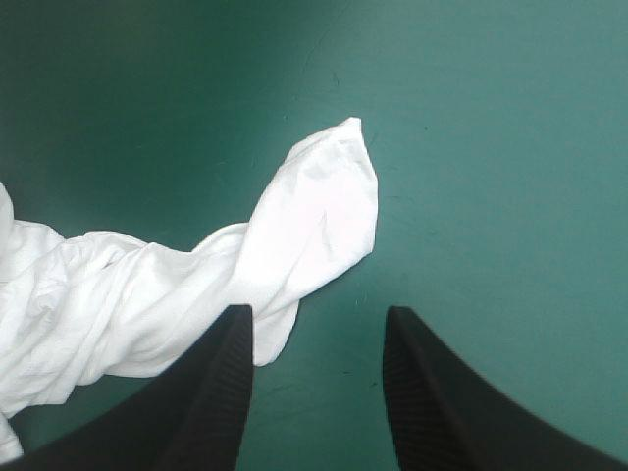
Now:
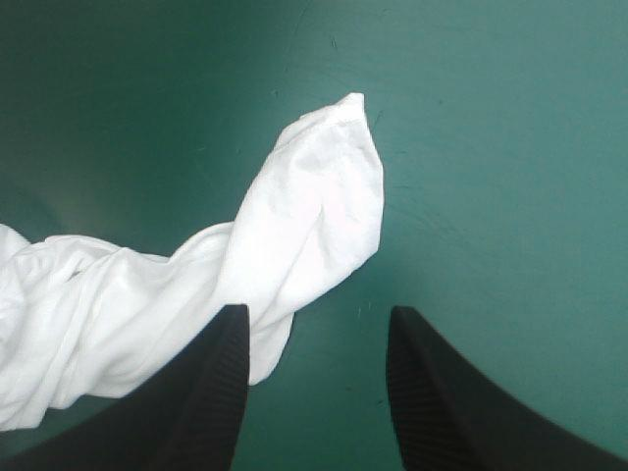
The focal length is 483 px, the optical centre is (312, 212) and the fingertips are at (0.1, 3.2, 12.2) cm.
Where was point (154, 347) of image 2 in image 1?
[178, 324]
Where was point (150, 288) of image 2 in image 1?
[175, 276]
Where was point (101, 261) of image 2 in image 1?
[132, 253]
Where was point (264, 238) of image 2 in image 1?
[275, 234]
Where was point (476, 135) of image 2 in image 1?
[456, 156]
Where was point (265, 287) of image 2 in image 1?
[275, 275]
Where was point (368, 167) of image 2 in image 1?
[364, 179]
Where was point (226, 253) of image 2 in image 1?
[241, 248]
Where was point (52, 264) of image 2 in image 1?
[90, 254]
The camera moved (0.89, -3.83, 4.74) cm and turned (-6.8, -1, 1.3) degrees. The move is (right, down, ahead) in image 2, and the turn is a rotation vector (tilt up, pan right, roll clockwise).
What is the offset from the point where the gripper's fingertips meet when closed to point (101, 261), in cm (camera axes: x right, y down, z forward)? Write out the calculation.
Same point in image 1: (132, 253)
Lens distortion: small
With the camera's turn undone = (132, 253) rotated by (6.8, 1, -1.3) degrees = (142, 199)
Parallax in y = 199 - 261 = -62 px
Pixels from centre = 199 - 212 = -13 px
Depth = (focal length * move down - pixels from centre * move ahead) / parallax = (483 * (-3.83) - (-13) * 4.74) / (-62) = (-1849.89 - (-61.62)) / (-62) = -1788.27 / (-62) = 28.8 cm
Right of the camera = (x - centre x) * depth / focal length = (101 - 312) * 28.8 / 483 = -12.6 cm
Down from the camera = (y - centre y) * depth / focal length = (261 - 212) * 28.8 / 483 = 2.9 cm
From the fingertips = (right, down, depth) - fingertips = (-12.6, 2.9, 28.8) - (0.1, 3.2, 12.2) = (-12.7, -0.3, 16.6) cm
Would the fingertips close on that exact spot? no
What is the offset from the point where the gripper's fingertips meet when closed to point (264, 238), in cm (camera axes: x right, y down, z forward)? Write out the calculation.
Same point in image 1: (275, 234)
Lens distortion: small
With the camera's turn undone = (275, 234) rotated by (6.8, 1, -1.3) degrees = (283, 177)
Parallax in y = 177 - 238 = -61 px
Pixels from centre = 177 - 212 = -35 px
Depth = (focal length * move down - pixels from centre * move ahead) / parallax = (483 * (-3.83) - (-35) * 4.74) / (-61) = (-1849.89 - (-165.9)) / (-61) = -1683.99 / (-61) = 27.6 cm
Right of the camera = (x - centre x) * depth / focal length = (264 - 312) * 27.6 / 483 = -2.7 cm
Down from the camera = (y - centre y) * depth / focal length = (238 - 212) * 27.6 / 483 = 1.5 cm
From the fingertips = (right, down, depth) - fingertips = (-2.7, 1.5, 27.6) - (0.1, 3.2, 12.2) = (-2.8, -1.7, 15.4) cm
Would the fingertips close on that exact spot? no
